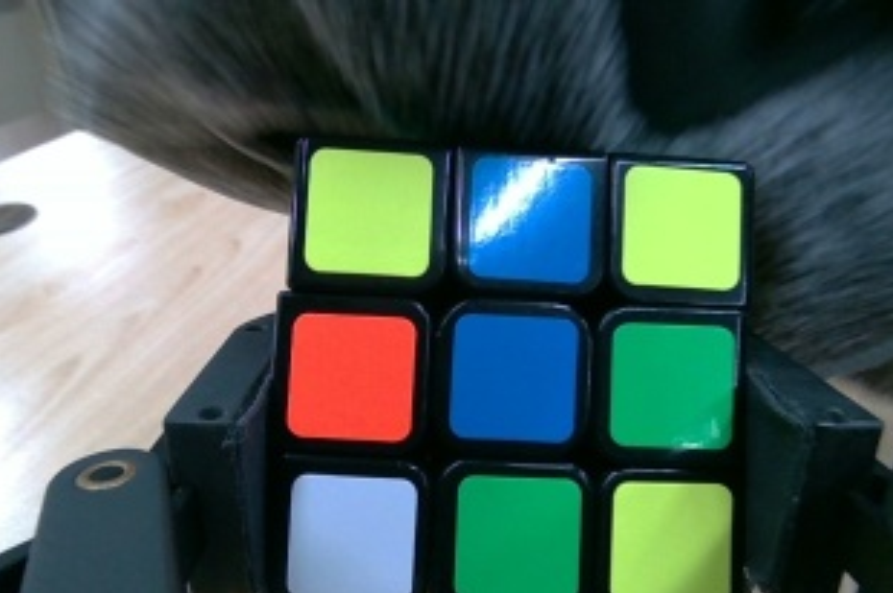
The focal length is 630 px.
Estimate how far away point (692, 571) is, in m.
0.08
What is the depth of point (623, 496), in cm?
8.3
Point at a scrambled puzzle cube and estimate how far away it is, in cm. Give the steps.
Pixel: (505, 444)
Edge pixels: (275, 376), (739, 386)
Apparent size = √((739 - 275)² + (386 - 376)²) = 464 px
Physical size ≈ 6.3 cm
Depth = focal length × physical size / apparent size = 630 × 6.3 / 464 = 8.6 cm
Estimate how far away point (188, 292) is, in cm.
32.1
